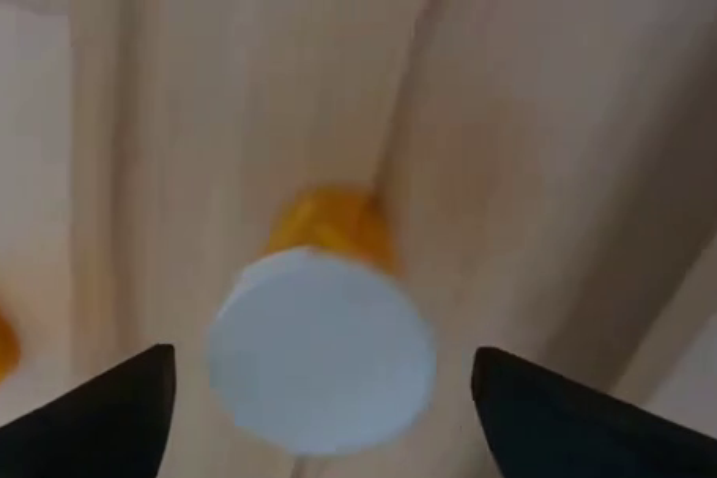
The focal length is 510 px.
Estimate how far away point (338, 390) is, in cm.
10.1
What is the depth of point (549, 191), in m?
0.145
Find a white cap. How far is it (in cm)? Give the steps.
Position in the image: (322, 373)
Edges: (224, 306), (424, 406)
Size in the image = sqrt((424 - 224)^2 + (406 - 306)^2) = 224 px
True size ≈ 4.3 cm
Distance from the camera = focal length * true size / size in the image = 510 * 4.3 / 224 = 9.8 cm
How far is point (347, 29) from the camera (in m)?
0.134
